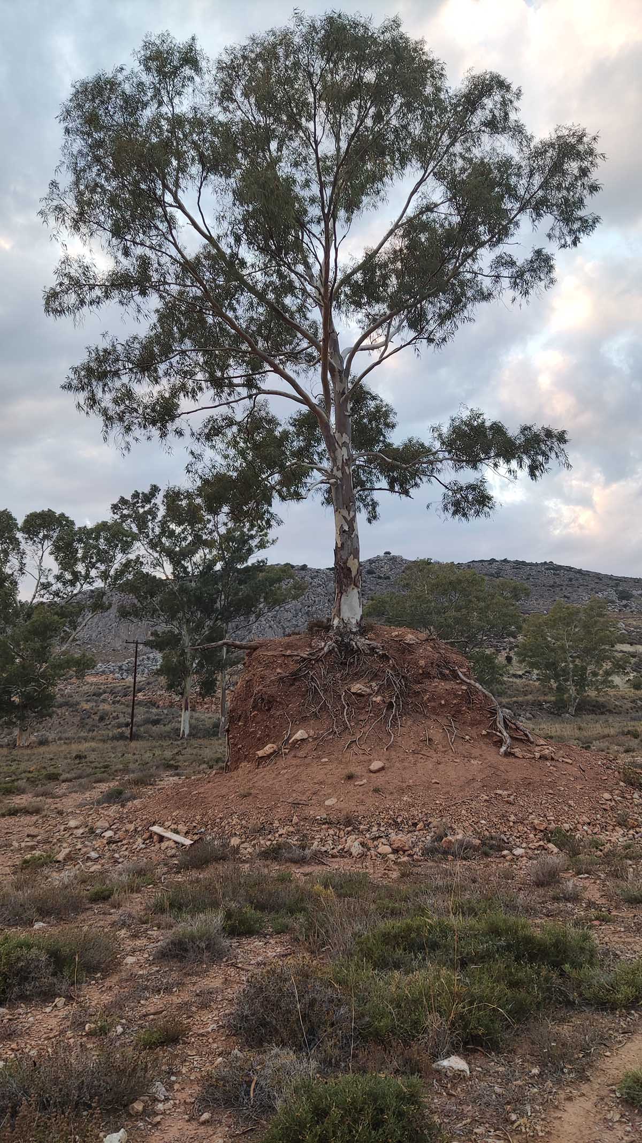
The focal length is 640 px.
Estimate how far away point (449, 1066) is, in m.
3.41
